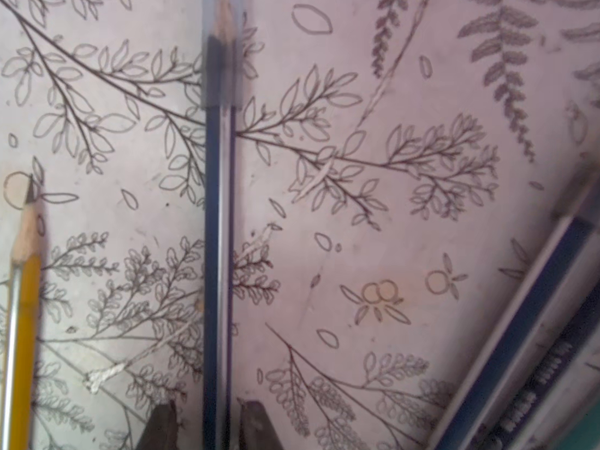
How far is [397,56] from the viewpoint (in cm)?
9.9

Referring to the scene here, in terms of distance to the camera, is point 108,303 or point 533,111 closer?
point 108,303

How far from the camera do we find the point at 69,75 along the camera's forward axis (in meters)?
0.08

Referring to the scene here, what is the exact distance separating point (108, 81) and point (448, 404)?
0.12 metres

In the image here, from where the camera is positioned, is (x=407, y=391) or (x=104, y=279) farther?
(x=407, y=391)

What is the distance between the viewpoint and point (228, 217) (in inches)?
3.57

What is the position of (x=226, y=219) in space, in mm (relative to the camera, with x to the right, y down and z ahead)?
(-19, -1, 90)

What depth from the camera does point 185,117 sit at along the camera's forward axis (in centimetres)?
8.7

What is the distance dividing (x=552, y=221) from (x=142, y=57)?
0.11 meters

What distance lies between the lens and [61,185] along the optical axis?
0.267 ft

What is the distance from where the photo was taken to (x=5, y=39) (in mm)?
75

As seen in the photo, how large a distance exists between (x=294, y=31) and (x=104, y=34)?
47 mm

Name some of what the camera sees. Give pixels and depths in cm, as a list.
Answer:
- dark pencil (218, 239): 9.0 cm
- bare yellow pencil (20, 351): 7.9 cm

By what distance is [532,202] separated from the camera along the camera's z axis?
0.364 ft

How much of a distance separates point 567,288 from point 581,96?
45 millimetres

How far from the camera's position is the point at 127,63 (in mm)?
83

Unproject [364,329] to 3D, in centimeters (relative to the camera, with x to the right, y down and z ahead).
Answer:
(1.5, 2.5, 10.4)
